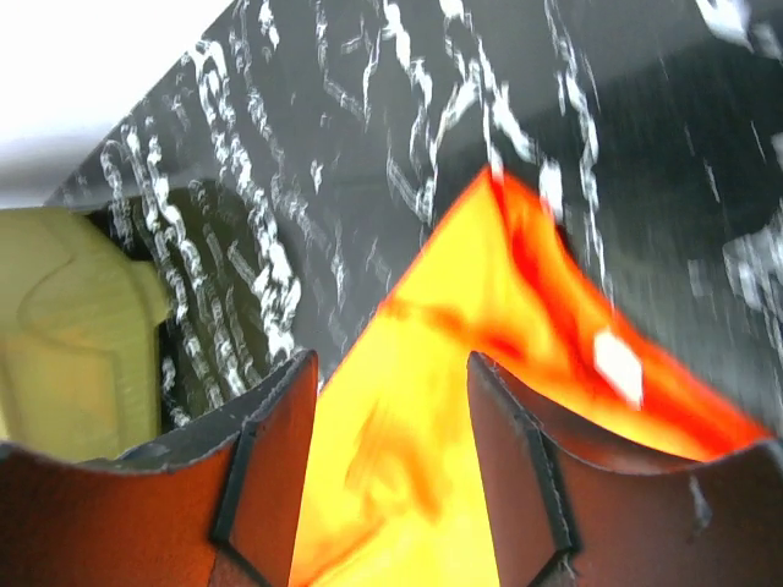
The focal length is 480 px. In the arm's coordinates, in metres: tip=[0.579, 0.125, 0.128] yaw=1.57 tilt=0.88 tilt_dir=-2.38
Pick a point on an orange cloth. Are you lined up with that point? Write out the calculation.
Orange cloth: pixel (393, 502)
Going straight down, the gripper lands at: (541, 288)
Offset right in the image: about -0.092 m
Offset up in the image: about -0.167 m
Image right, in the arm's axes = (cos(yaw), sin(yaw)) = (cos(1.57), sin(1.57)) = (0.001, 1.000)
Image up, in the arm's axes = (-sin(yaw), cos(yaw)) = (-1.000, 0.001)
Move = offset right * image right + offset up * image up = -0.092 * (0.001, 1.000) + (-0.167) * (-1.000, 0.001) = (0.167, -0.092) m
Target = tip + move = (0.579, 0.125) + (0.167, -0.092) = (0.746, 0.033) m
Distance to move = sqrt(0.167^2 + (-0.092)^2) = 0.191 m
Lined up (within 0.02 m)? 0.191 >= 0.02, so no
